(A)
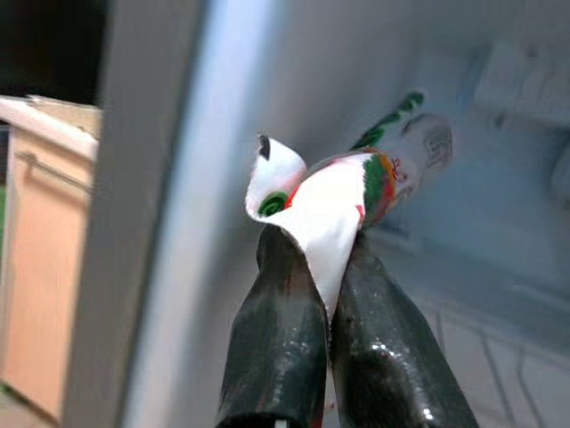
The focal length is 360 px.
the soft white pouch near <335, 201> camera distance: 8cm
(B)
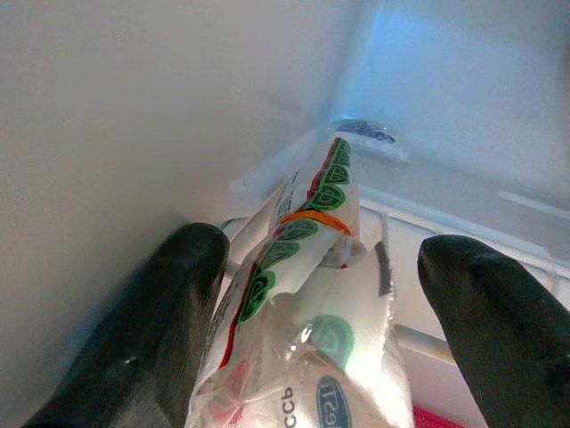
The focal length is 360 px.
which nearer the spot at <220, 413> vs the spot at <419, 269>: the spot at <220, 413>
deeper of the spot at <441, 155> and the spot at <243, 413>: the spot at <441, 155>
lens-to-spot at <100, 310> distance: 7cm
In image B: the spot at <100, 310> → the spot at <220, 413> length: 3cm
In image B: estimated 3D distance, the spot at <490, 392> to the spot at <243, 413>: 5cm
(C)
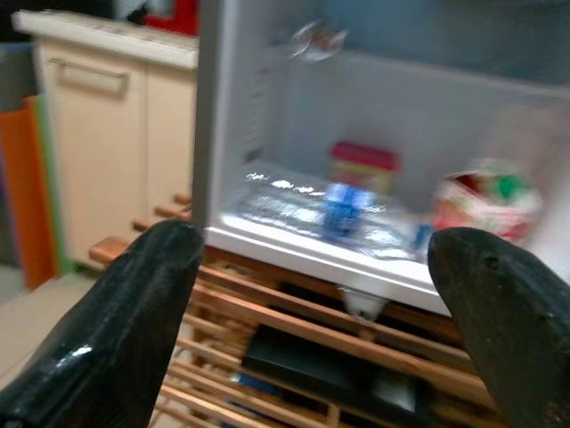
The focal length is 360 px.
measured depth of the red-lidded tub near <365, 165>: 43cm
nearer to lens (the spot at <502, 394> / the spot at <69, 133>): the spot at <502, 394>
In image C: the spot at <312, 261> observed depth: 34cm
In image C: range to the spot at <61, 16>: 91cm
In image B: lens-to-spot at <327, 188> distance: 11cm
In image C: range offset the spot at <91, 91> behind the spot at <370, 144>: 40cm
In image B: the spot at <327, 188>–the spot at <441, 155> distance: 22cm
